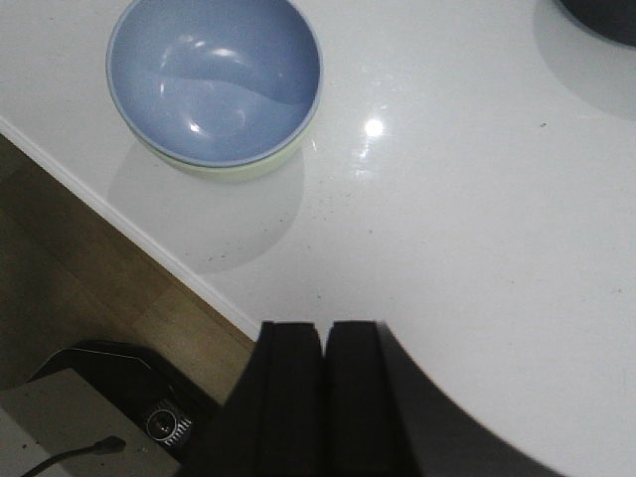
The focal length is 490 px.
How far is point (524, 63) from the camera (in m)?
0.414
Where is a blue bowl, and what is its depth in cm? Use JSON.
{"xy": [215, 79], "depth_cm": 36.7}
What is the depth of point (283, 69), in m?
0.356
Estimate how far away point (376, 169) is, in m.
0.373
